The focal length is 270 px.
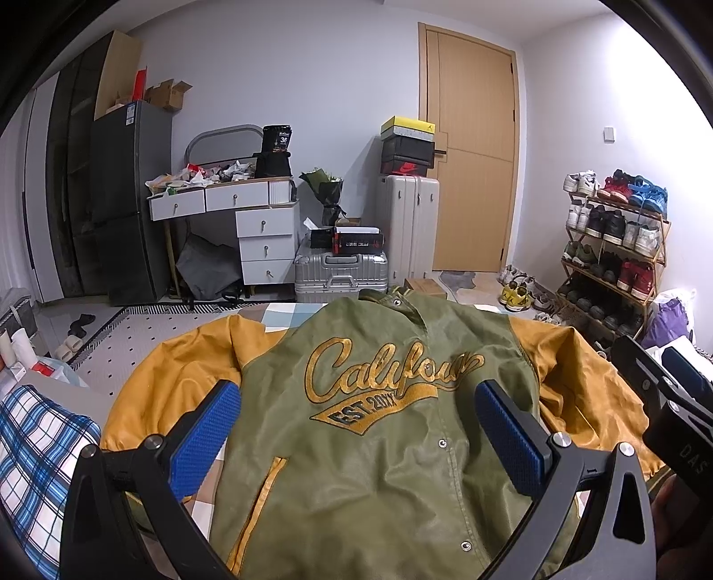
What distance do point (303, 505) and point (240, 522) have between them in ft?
0.203

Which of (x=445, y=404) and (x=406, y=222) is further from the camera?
(x=406, y=222)

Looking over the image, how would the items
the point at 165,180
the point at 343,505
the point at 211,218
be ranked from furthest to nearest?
1. the point at 211,218
2. the point at 165,180
3. the point at 343,505

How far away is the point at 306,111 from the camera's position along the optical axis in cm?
144.6

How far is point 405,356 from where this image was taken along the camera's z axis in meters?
0.370

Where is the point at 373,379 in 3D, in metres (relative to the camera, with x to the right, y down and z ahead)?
(0.018, 0.093, 0.331)

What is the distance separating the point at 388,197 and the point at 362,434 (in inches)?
53.13

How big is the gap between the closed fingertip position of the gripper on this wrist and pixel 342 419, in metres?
0.173

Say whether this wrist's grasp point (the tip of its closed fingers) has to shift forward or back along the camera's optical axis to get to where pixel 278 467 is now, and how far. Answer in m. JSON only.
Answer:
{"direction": "forward", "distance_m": 0.088}

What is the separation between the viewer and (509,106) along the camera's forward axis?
148.5cm

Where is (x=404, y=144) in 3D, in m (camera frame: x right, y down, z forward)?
(0.250, -0.870, 1.301)

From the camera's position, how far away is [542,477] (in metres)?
0.053

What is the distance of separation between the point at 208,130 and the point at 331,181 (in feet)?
3.260

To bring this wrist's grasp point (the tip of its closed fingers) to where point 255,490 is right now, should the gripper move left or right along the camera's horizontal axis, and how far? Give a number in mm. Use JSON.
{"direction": "left", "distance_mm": 95}

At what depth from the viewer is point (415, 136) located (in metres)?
1.276

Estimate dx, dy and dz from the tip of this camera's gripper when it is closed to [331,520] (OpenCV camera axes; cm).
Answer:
(-2.2, 13.9, 4.1)

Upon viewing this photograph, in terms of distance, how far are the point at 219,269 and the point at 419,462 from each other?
1.554 meters

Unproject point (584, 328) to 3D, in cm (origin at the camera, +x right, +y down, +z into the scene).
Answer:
(124.8, 13.2, 113.4)

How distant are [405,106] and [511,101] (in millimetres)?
925

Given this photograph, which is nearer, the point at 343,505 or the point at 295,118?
the point at 343,505

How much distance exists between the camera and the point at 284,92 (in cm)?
136.7

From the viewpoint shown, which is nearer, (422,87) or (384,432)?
(384,432)

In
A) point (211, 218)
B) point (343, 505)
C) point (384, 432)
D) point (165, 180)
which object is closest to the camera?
point (343, 505)

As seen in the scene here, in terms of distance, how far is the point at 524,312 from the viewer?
1.423 metres

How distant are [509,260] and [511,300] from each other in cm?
72.1

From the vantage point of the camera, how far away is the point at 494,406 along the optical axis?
0.086m

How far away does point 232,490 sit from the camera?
0.627 ft
